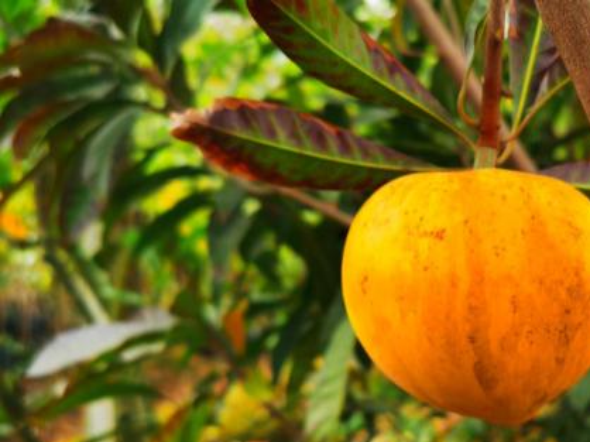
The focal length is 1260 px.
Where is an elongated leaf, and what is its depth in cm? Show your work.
Pixel: (288, 148)
Edge pixels: (178, 123), (426, 168)
Span in the image = √((426 − 178)² + (168 − 123)²) = 252 px
Real span ≈ 8.2 cm
Depth = focal length × real span ÷ span in the image = 1260 × 8.2 ÷ 252 = 41.0 cm
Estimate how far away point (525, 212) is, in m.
0.368
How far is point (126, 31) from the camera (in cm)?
58.9
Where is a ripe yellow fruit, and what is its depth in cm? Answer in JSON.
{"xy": [480, 288], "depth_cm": 36.3}
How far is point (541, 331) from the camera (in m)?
0.367
